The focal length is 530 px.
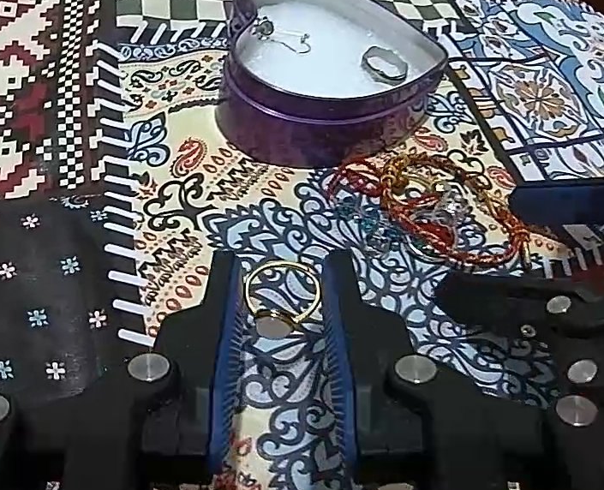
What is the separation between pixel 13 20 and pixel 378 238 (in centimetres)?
20.2

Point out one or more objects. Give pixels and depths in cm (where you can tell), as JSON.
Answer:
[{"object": "gold ring", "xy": [282, 300]}, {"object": "silver ring", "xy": [385, 64]}, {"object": "small silver earring", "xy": [284, 39], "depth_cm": 21.6}, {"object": "purple heart-shaped tin", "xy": [323, 120], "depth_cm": 18.3}]

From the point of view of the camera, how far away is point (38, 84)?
0.21m

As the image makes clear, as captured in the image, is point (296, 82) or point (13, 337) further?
point (296, 82)

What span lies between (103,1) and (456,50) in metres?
0.19

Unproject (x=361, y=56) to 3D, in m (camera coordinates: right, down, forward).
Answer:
(0.027, -0.083, 0.223)

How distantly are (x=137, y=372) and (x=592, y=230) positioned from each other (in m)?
0.20

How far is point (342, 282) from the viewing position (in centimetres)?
11.3

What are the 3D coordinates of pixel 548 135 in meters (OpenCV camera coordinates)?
(0.128, -0.051, 0.247)

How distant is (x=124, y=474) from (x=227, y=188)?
134mm

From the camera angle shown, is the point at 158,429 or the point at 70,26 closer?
the point at 158,429

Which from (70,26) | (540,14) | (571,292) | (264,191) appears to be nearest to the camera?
(571,292)

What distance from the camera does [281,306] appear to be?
162mm

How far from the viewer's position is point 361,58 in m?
0.22

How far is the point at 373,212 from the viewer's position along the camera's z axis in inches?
7.70

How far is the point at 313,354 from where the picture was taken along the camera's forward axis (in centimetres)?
15.5

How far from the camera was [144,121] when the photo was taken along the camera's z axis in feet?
0.68

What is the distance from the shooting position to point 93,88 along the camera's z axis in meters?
0.21
